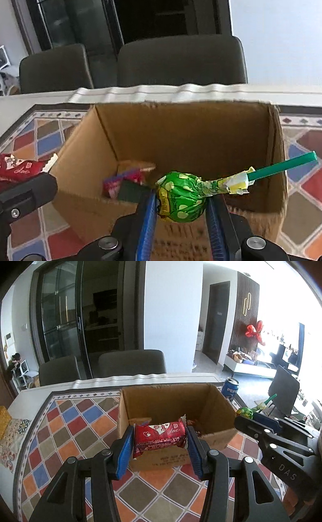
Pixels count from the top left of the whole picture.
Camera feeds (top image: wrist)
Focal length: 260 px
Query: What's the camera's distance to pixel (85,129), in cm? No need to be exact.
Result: Around 32 cm.
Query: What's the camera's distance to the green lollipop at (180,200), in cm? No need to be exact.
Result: Around 11 cm.
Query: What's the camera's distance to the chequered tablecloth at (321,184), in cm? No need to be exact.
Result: Around 32 cm.
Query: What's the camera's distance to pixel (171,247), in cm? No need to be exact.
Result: Around 23 cm.
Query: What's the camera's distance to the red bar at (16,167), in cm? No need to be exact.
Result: Around 15 cm.
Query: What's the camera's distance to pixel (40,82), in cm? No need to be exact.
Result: Around 94 cm.
